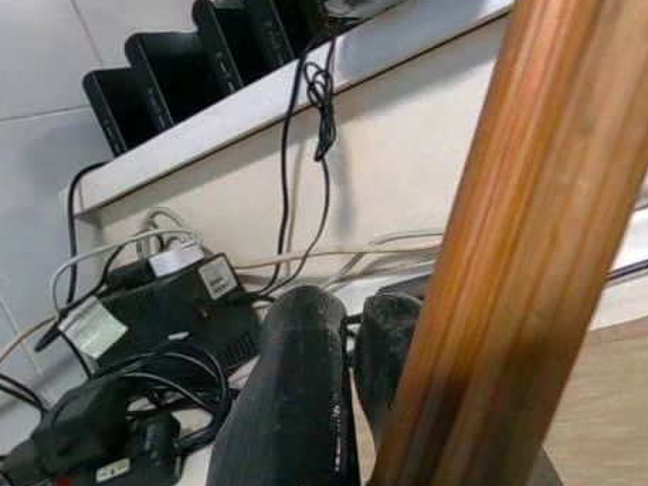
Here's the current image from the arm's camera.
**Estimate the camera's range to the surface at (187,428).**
450 mm

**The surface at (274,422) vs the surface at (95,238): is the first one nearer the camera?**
Yep

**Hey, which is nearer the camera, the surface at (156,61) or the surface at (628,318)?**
The surface at (628,318)

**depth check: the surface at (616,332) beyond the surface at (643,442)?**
Yep

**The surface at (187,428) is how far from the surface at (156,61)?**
414 mm

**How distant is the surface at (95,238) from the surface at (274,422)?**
727 mm

